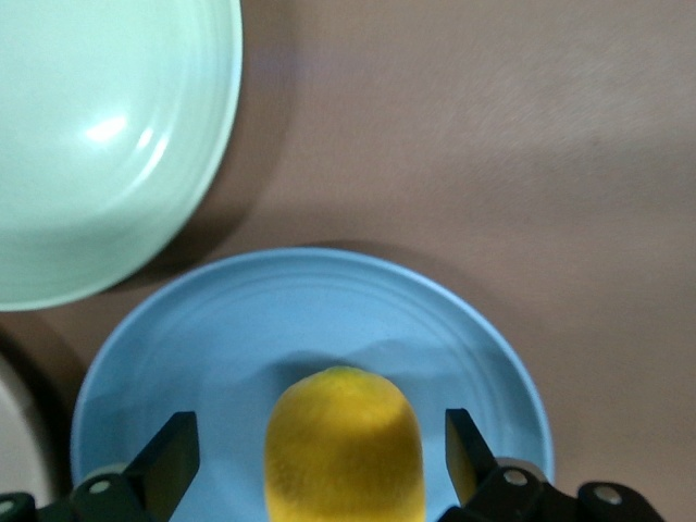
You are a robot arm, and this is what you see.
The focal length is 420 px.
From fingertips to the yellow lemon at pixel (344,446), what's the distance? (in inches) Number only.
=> 1.1
